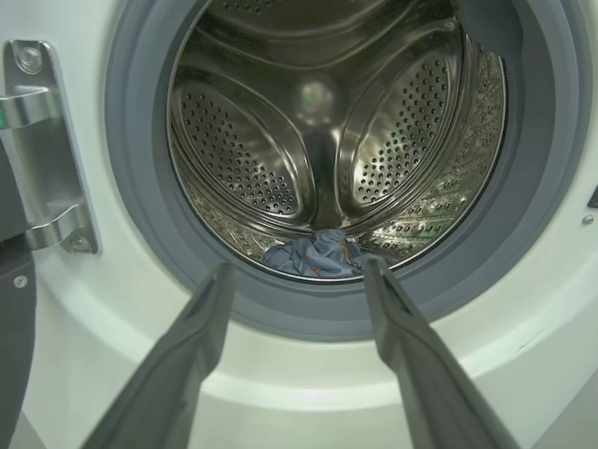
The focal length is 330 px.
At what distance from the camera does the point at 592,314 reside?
277 mm

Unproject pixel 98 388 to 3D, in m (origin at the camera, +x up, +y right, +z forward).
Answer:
(-0.142, -0.174, 0.297)

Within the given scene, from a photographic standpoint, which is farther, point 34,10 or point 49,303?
point 49,303

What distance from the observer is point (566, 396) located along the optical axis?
0.341m

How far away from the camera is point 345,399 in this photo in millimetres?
325

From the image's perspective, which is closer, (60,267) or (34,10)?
(34,10)

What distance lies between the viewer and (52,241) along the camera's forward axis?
199 millimetres

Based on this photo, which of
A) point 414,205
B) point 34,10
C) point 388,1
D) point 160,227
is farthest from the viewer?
point 414,205

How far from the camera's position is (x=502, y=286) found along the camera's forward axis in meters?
0.278

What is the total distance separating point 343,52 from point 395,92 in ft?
0.303

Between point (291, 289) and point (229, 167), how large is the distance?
27.4 centimetres

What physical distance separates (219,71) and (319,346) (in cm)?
36.4

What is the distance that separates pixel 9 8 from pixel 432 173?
0.501 m

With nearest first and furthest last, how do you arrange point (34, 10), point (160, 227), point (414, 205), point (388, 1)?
point (34, 10), point (160, 227), point (388, 1), point (414, 205)

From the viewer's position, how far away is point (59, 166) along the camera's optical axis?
198 mm

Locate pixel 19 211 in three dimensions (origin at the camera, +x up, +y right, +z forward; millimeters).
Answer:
(7, -146, 174)

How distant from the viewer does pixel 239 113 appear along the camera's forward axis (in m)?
0.475

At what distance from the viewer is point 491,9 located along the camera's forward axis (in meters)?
0.202

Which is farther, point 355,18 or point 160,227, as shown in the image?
point 355,18

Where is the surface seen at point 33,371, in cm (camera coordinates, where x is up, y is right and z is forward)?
(-12.2, -21.9, 27.9)

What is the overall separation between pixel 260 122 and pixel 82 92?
0.315 metres

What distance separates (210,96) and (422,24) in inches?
11.55

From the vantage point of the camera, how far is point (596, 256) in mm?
259
